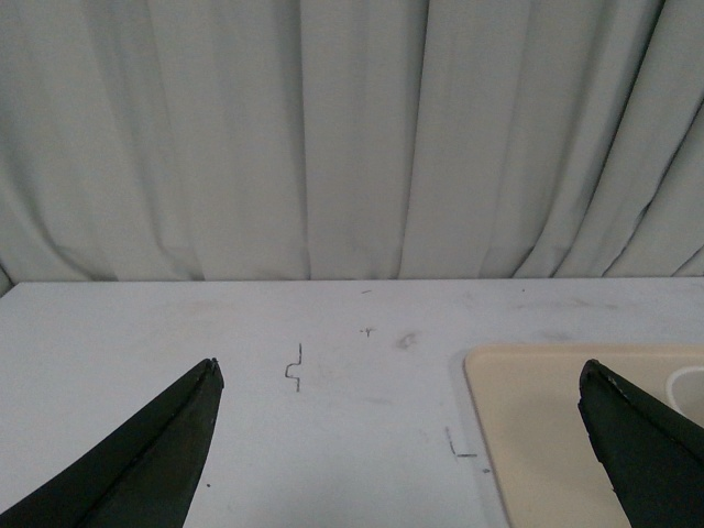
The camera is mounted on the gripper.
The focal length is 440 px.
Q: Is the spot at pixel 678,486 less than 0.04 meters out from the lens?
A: No
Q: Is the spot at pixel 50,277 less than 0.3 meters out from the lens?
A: No
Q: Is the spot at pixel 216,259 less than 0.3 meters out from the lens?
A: No
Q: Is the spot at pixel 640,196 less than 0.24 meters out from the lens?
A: No
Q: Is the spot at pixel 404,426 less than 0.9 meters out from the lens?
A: Yes
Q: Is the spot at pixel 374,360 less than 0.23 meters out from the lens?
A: No
